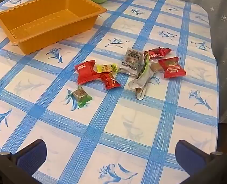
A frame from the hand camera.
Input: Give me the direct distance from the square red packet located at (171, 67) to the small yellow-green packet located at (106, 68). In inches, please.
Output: About 5.8 inches.
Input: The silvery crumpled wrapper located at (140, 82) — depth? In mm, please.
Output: About 416 millimetres.
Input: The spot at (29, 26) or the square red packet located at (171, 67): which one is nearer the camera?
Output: The square red packet located at (171, 67).
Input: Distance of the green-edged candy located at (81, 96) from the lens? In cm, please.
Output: About 38.0 centimetres.
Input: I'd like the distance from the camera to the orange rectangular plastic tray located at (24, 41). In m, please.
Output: About 0.412 metres.
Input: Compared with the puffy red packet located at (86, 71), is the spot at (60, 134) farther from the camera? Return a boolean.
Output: False
